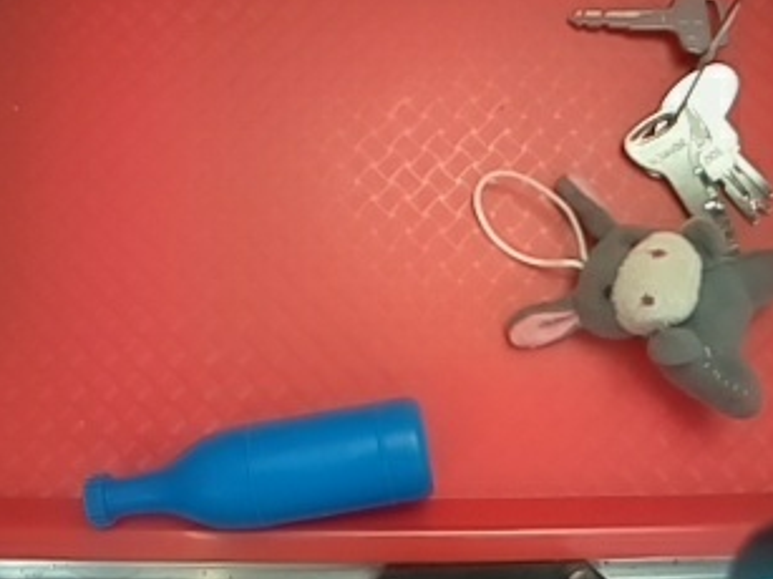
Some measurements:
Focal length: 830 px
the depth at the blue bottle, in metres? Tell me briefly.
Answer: Around 0.251 m.
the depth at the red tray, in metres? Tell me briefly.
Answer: Around 0.281 m.
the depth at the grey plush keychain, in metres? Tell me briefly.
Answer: Around 0.258 m.
